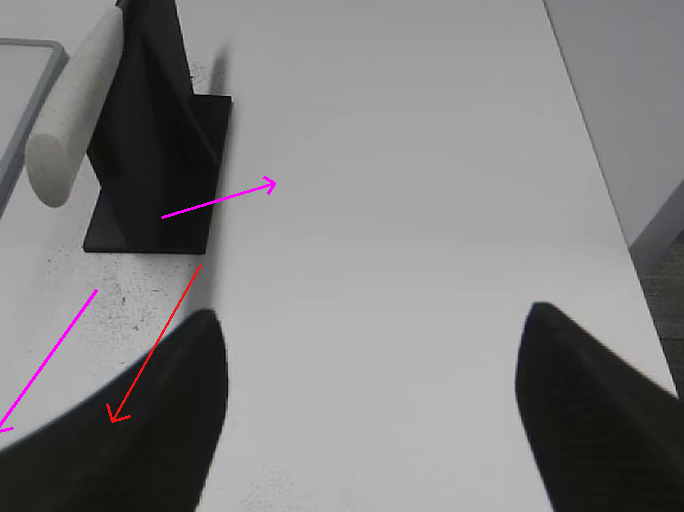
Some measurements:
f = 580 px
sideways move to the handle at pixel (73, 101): left by 13.4 cm
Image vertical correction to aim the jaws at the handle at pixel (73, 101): up
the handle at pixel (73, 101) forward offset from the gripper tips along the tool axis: 17.1 cm
